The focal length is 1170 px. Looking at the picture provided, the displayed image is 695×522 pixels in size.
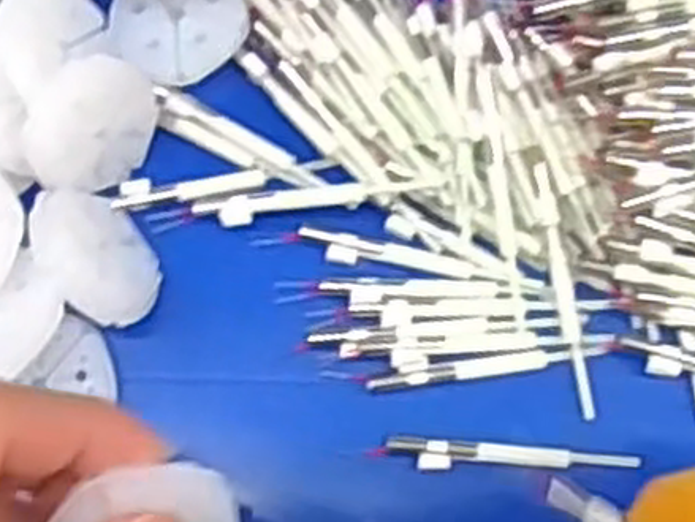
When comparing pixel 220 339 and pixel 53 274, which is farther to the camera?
pixel 220 339

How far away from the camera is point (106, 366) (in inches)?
11.86

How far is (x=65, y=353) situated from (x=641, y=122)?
6.32 inches

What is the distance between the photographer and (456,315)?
0.313 metres

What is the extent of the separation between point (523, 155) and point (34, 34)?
13.1cm

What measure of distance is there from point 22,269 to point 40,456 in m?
0.096

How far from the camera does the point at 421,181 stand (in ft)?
1.021

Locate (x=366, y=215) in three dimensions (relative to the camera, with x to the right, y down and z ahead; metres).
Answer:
(0.005, -0.012, 0.318)

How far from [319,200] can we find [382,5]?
5.7 centimetres

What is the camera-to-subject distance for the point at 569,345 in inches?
12.25

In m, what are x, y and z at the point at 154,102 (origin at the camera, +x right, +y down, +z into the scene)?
(-0.052, -0.043, 0.317)

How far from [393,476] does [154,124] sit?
114 millimetres

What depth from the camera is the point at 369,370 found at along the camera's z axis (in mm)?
309

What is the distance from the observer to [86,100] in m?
0.297

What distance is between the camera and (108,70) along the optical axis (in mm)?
299

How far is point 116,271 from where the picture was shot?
290mm

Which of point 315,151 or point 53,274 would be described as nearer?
point 53,274

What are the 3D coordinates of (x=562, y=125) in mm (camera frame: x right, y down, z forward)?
(58, -36, 320)

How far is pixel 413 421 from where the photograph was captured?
30.7cm

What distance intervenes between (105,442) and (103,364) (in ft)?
0.306
